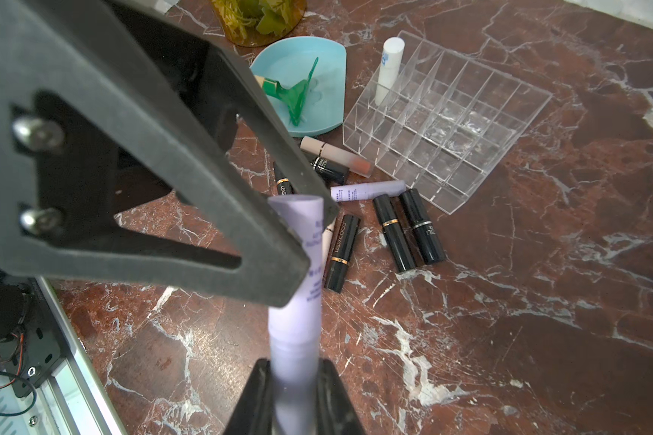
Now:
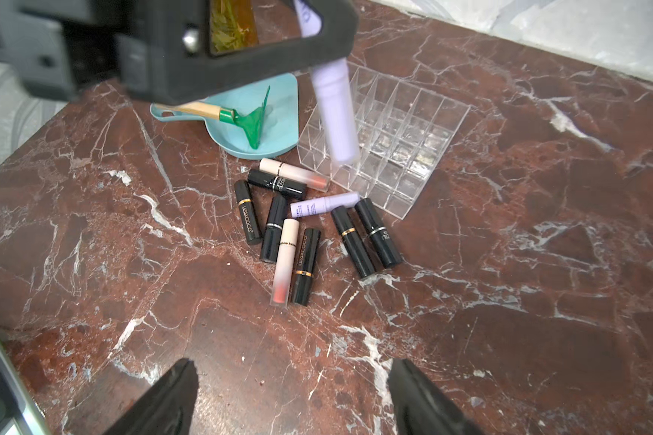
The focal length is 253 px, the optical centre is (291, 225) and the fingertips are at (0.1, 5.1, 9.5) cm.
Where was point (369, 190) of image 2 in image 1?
[417, 180]
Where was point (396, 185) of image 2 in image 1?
[448, 177]
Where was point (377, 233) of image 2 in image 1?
[422, 227]
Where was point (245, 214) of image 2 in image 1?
[283, 194]
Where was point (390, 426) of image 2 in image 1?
[415, 420]
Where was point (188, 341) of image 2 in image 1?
[221, 311]
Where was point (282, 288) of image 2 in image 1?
[316, 273]
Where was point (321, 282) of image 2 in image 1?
[356, 270]
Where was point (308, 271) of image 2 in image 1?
[344, 258]
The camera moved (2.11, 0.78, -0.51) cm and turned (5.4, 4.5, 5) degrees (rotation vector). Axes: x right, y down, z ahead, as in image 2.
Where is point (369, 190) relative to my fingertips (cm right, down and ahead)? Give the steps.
Match in image 1: (417, 180)
Lens distortion: small
With the camera's turn undone = (417, 180) rotated by (-5.4, -4.5, -5) degrees = (388, 196)
Parallax in x = 388 - 369 = 19 px
Pixels from centre = 388 - 291 = 97 px
Depth = (focal length * move right - pixels from centre * move ahead) / parallax = (253 * 2.11 - 97 * (-0.51)) / 19 = (533.83 - (-49.47)) / 19 = 583.3 / 19 = 30.7 cm
Right of the camera ≈ 9.4 cm
Down from the camera ≈ -3.9 cm
Offset = (right, down, depth) - fingertips = (9.4, -3.9, 30.7) - (0.1, 5.1, 9.5) = (9.3, -9.0, 21.2) cm
Between the fingers? no
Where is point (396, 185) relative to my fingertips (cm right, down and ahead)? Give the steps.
Match in image 1: (448, 177)
Lens distortion: small
With the camera's turn undone = (448, 177) rotated by (-5.4, -4.5, -5) degrees = (416, 191)
Parallax in x = 416 - 396 = 20 px
Pixels from centre = 416 - 291 = 125 px
Depth = (focal length * move right - pixels from centre * move ahead) / parallax = (253 * 2.11 - 125 * (-0.51)) / 20 = (533.83 - (-63.75)) / 20 = 597.58 / 20 = 29.9 cm
Right of the camera ≈ 12.5 cm
Down from the camera ≈ -4.4 cm
Offset = (right, down, depth) - fingertips = (12.5, -4.4, 29.9) - (0.1, 5.1, 9.5) = (12.4, -9.5, 20.4) cm
Between the fingers? no
